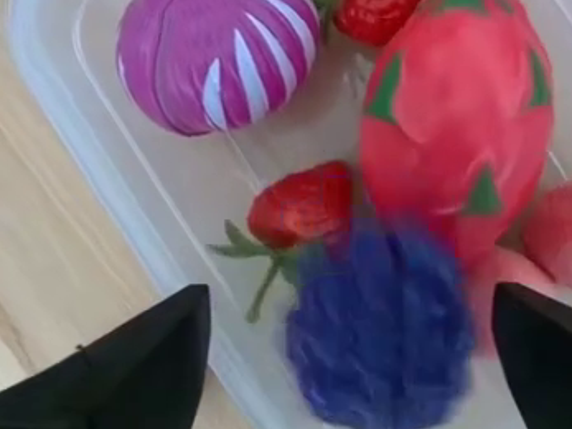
The camera sees point (315, 306) at a depth of 122 mm.
The camera sees point (505, 345) at a depth of 98 mm.
The camera sees point (487, 413) at a depth of 171 mm.
